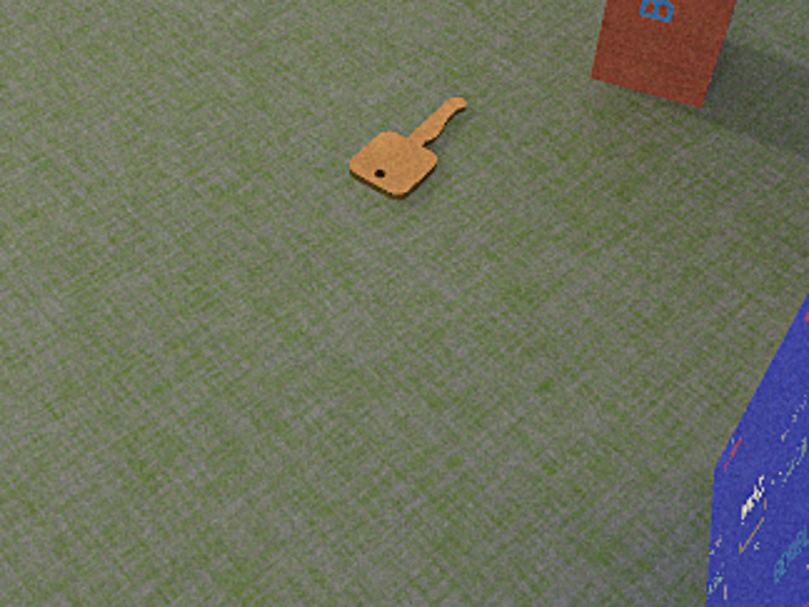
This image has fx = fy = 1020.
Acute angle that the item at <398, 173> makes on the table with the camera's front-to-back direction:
35°
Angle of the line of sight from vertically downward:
38°
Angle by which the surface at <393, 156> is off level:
0°
